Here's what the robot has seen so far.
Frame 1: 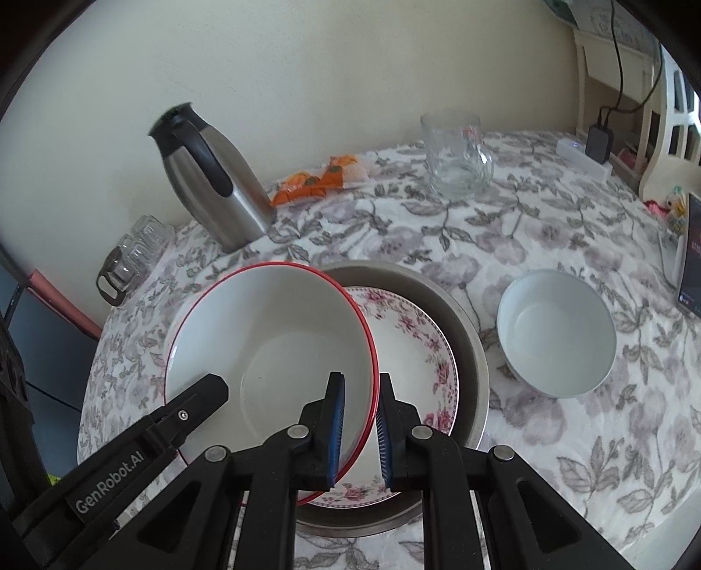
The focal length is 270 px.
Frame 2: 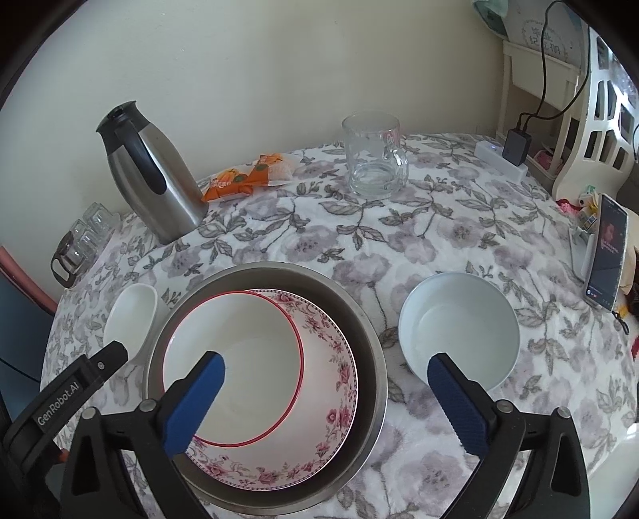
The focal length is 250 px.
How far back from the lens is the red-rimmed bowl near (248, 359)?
21.1 cm

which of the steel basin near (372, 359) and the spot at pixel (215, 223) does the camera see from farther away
the spot at pixel (215, 223)

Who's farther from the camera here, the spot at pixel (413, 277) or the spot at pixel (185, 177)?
the spot at pixel (185, 177)

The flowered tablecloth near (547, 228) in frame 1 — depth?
26.5 cm

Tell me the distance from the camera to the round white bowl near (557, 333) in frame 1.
18.9 cm

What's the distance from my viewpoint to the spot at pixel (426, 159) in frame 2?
38.9 cm

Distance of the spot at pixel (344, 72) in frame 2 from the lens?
36.6 cm

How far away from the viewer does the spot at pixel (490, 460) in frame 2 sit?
4.1 cm

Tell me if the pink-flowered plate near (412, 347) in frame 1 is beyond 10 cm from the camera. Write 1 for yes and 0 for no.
1

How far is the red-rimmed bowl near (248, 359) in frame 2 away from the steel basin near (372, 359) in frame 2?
11.2 cm

